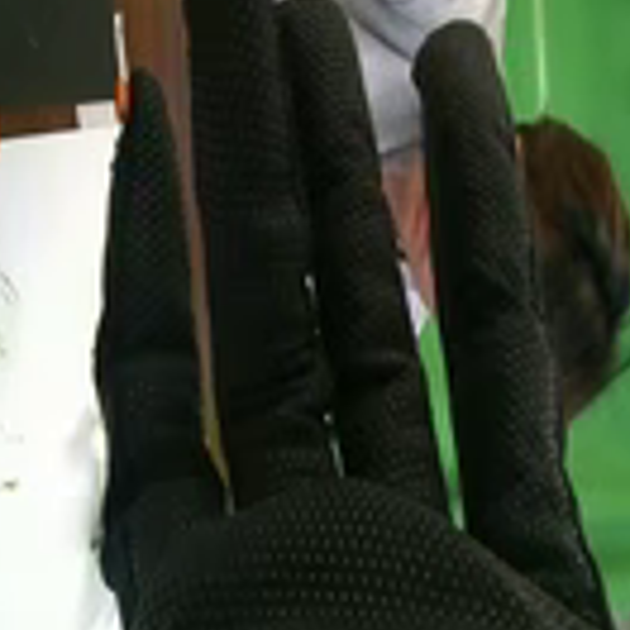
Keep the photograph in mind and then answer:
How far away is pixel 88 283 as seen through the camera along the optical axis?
315mm

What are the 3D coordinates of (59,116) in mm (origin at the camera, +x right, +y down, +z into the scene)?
(-136, -60, 294)

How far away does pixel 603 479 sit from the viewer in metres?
1.66

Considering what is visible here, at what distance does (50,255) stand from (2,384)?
49mm

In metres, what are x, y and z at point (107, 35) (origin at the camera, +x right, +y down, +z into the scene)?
(-0.130, -0.099, 0.343)

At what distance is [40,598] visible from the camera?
265 mm

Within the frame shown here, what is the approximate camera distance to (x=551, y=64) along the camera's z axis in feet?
4.82

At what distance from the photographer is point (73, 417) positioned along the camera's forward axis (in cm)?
29.7

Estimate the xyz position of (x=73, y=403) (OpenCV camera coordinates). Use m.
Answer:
(-0.128, 0.026, 0.298)

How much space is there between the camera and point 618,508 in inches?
65.73

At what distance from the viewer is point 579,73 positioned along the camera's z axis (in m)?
1.47

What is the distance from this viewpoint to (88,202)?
1.042 feet

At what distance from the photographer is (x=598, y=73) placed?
146.5 centimetres
